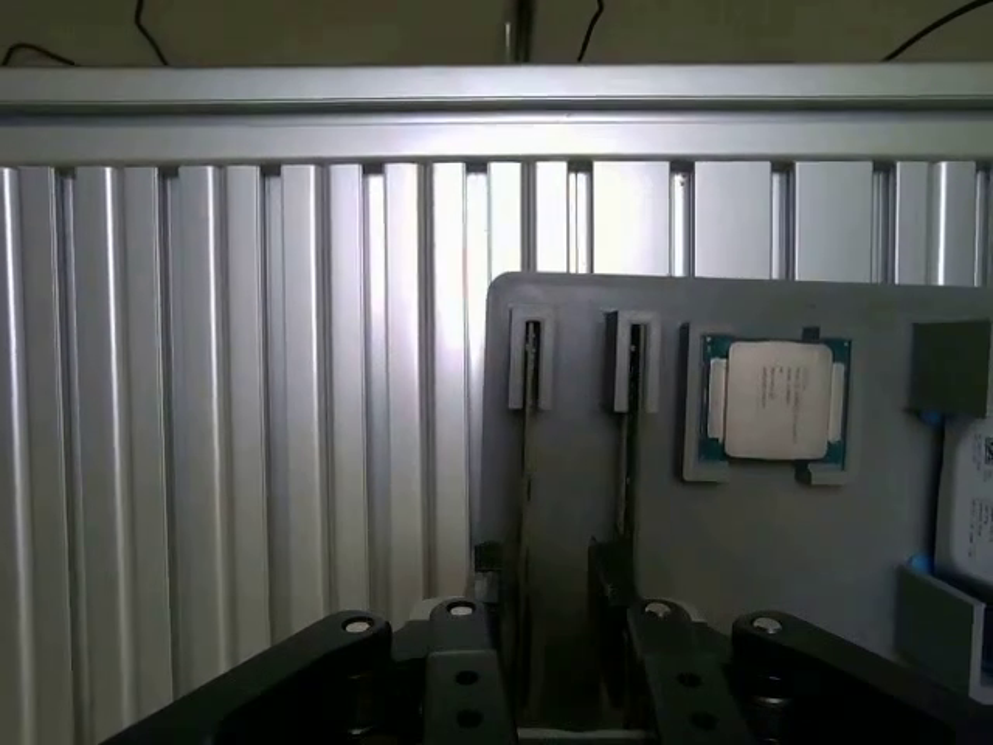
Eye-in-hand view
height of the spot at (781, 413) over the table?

Its height is 2.2cm.

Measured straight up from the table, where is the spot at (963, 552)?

It's 2.7cm up.

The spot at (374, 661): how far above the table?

Its height is 14.5cm.

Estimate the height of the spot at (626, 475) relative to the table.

It's 1.7cm up.

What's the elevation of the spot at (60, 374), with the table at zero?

Its height is 0.0cm.

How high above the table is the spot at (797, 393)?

Its height is 2.2cm.

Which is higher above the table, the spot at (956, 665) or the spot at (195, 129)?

It's the spot at (956, 665).

